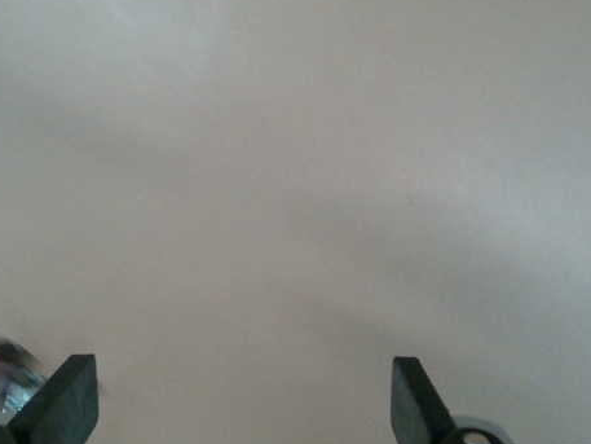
> Range to the spot at pixel x=427, y=192? Give it in meters.
0.398 m.
> please estimate depth for the spot at pixel x=198, y=190
Give it in meters.
0.394 m.
> Tell me the distance from the camera to the spot at pixel x=490, y=302. Give it in meters.
0.417 m.
